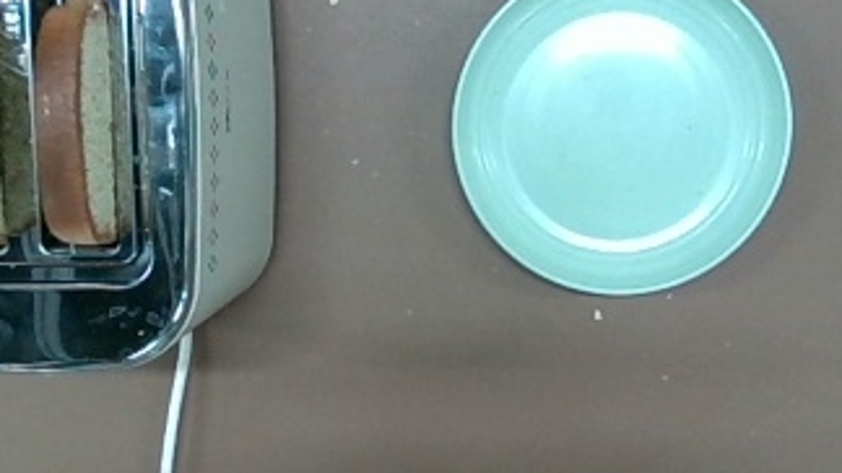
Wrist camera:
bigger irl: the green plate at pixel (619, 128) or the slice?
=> the green plate
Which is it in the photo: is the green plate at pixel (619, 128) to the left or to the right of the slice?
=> right
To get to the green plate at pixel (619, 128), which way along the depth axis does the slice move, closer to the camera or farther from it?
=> farther
